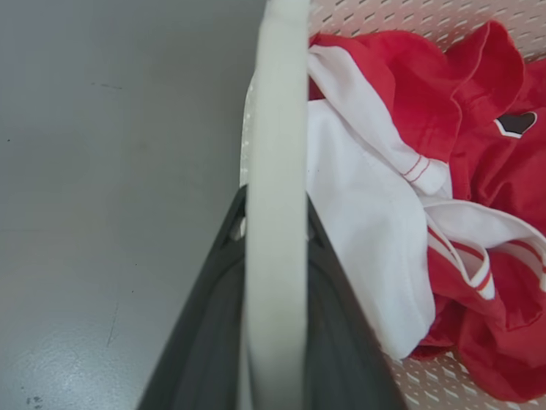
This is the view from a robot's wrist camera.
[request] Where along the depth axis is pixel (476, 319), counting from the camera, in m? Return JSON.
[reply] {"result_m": 0.172}
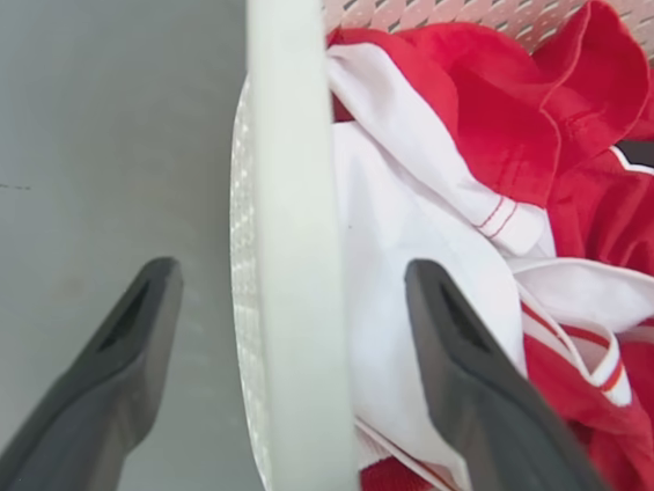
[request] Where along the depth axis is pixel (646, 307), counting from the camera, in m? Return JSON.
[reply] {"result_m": 0.154}
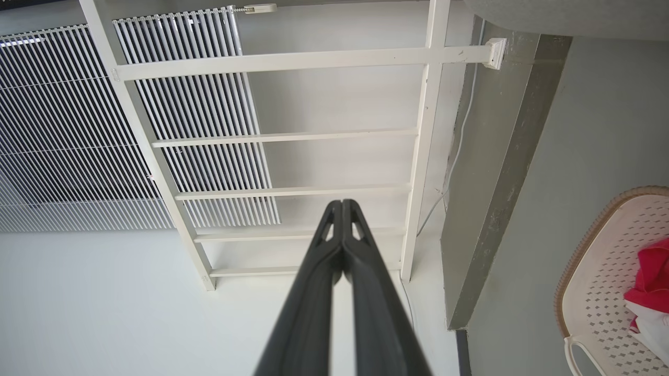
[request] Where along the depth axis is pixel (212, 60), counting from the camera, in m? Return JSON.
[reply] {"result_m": 0.644}
